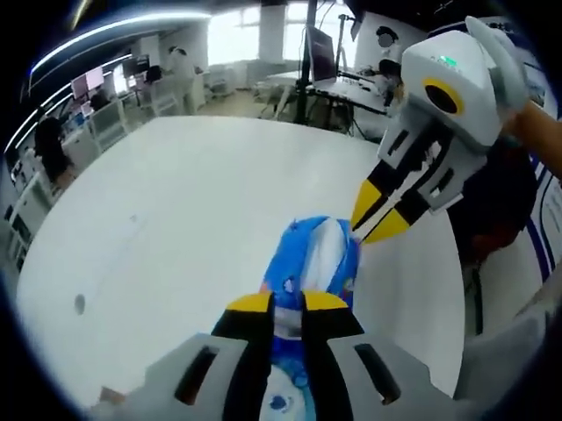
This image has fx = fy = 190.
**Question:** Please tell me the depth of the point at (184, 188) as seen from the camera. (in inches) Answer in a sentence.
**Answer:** I'd estimate 12.5 in.

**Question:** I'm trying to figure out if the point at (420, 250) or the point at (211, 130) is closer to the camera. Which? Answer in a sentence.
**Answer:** Pretty sure it's the point at (420, 250).

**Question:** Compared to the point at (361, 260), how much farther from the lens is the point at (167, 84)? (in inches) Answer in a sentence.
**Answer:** The point at (167, 84) sits 65.5 in further back.

